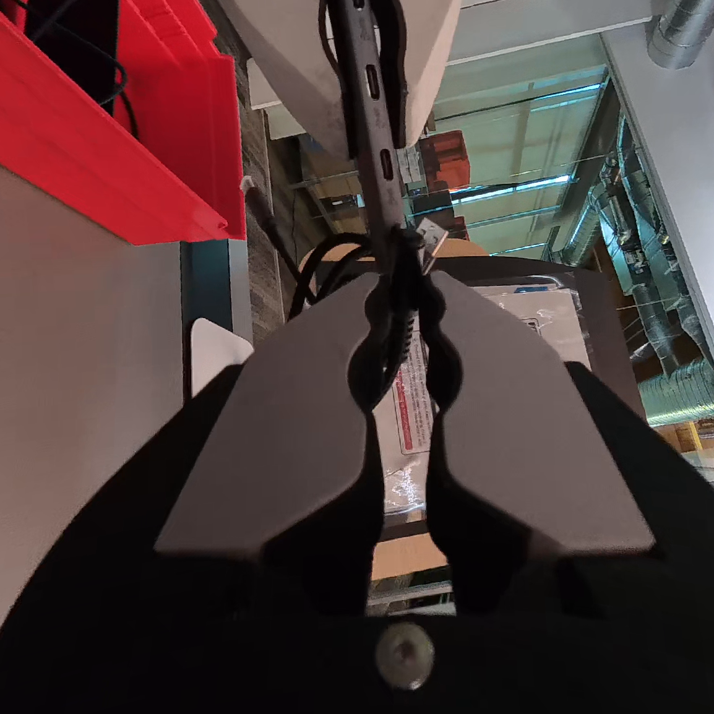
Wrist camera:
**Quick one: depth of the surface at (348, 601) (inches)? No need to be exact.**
12 inches

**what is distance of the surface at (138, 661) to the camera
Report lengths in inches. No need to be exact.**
2 inches

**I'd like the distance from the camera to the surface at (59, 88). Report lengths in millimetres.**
268 millimetres

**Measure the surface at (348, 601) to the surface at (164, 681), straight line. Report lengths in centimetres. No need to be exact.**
27 centimetres

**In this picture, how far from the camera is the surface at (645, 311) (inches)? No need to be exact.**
163 inches

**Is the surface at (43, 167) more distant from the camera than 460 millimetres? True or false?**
false

